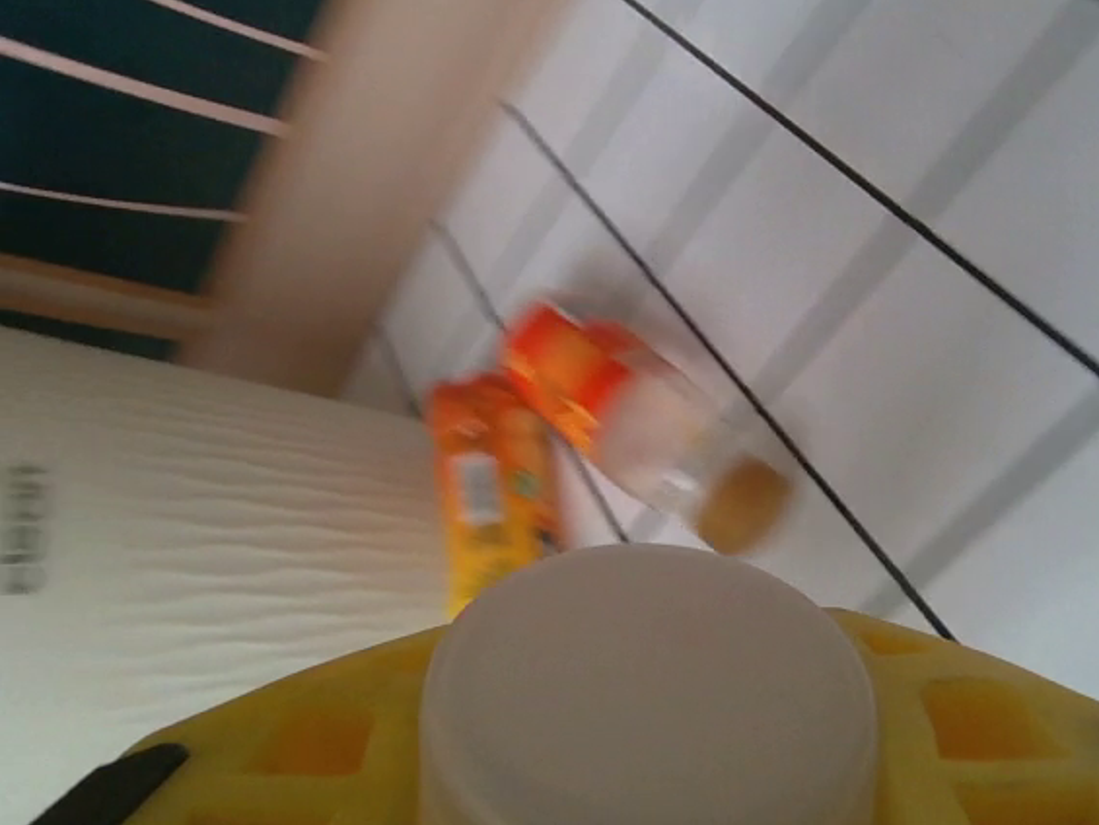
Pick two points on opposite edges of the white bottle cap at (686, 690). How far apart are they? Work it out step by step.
Actual size ≈ 4.1 cm
Opposite edges: (425, 690), (870, 690)
Apparent size = 870 - 425 = 445 px
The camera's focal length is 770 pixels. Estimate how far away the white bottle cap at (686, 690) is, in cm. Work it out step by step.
Depth = focal length · actual size / apparent size = 770 · 4.1 / 445 = 7.1 cm
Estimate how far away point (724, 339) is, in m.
0.362
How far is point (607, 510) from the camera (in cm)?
39.4
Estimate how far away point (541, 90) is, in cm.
49.9
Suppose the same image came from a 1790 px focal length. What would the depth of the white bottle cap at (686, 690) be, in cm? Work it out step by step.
Depth = focal length · actual size / apparent size = 1790 · 4.1 / 445 = 16.5 cm
